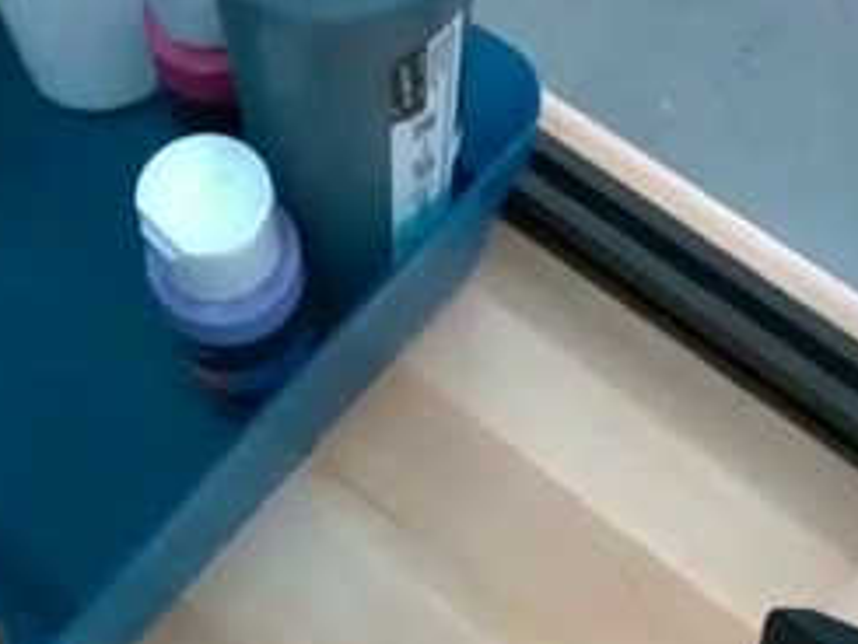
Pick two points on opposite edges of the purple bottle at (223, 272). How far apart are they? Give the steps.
Actual size ≈ 3.1 cm
Edges: (162, 300), (296, 240)
Size in the image = √((296 - 162)² + (300 - 240)²) = 147 px
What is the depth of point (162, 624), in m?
0.299
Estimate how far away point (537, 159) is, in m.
0.312
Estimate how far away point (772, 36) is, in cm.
129.7
